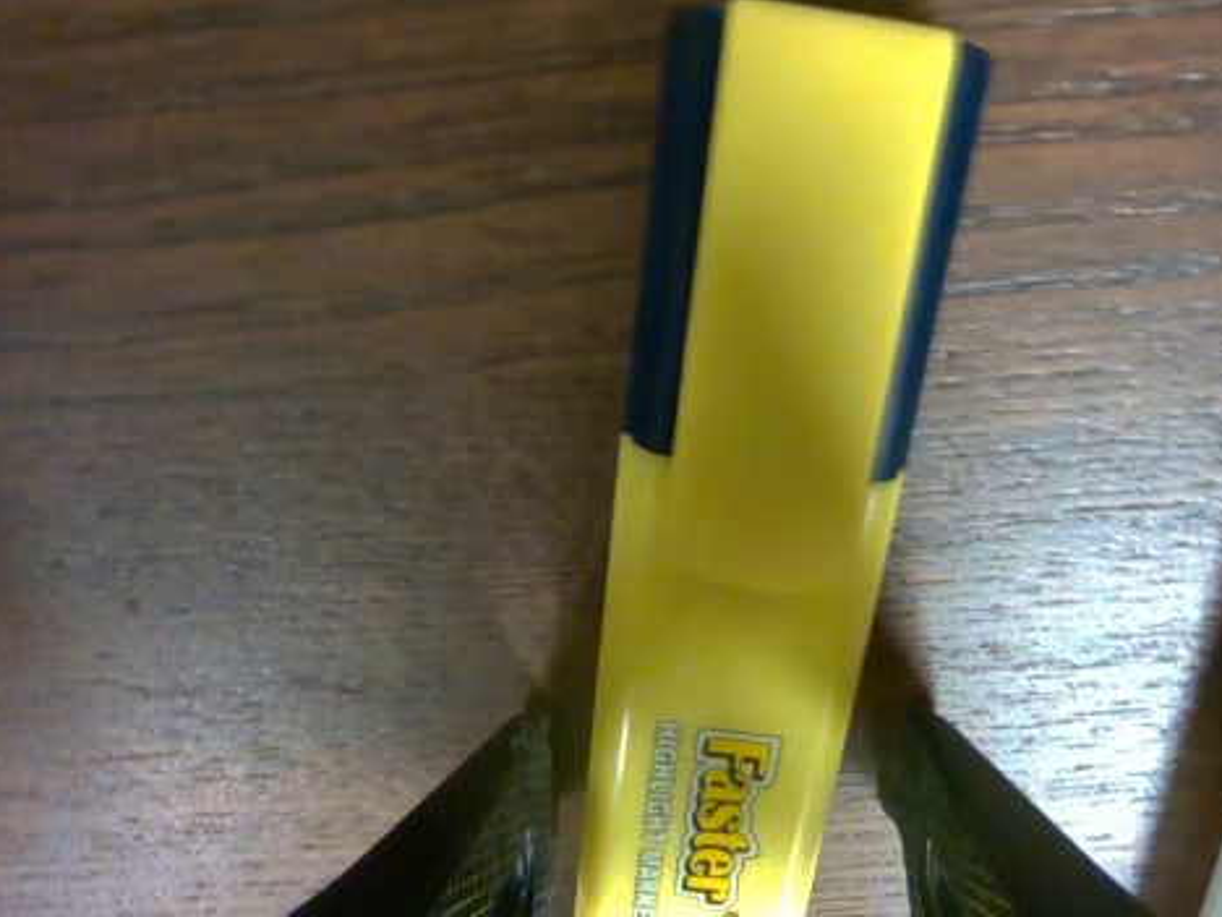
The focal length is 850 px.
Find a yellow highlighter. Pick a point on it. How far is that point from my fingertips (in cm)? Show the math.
Where the fingertips would meet: pixel (729, 755), depth: about 9.5 cm
Yellow highlighter: pixel (823, 103), depth: about 5.8 cm
Forward = object depth - fingertip depth = 5.8 - 9.5 = -3.7 cm
Right of the fingertips: about 0.7 cm
Down from the fingertips: about -5.8 cm
Distance = sqrt(forward^2 + right^2 + down^2) = sqrt((-3.7)^2 + 0.7^2 + (-5.8)^2) = 6.9 cm
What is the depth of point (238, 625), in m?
0.092
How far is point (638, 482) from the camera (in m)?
0.071
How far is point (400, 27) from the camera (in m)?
0.070
